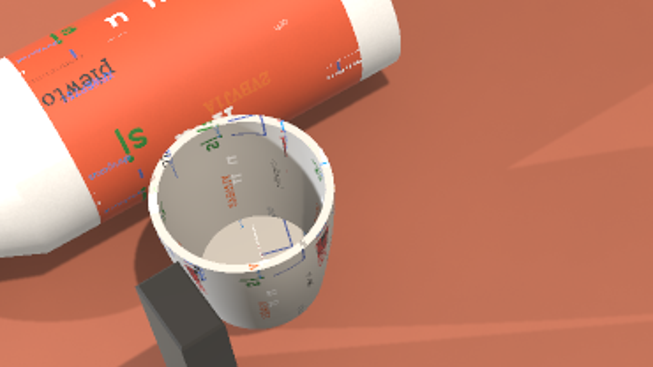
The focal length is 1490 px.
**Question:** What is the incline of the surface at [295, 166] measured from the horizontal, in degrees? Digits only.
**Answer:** 84

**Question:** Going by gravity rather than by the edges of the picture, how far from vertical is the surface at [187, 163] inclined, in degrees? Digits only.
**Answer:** 5

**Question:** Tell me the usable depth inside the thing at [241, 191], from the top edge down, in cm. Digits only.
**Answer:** 4

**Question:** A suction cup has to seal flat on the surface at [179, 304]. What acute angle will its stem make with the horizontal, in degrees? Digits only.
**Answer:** 90

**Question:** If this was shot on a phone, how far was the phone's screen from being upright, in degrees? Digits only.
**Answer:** 58

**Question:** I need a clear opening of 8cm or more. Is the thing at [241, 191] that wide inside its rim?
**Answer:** no

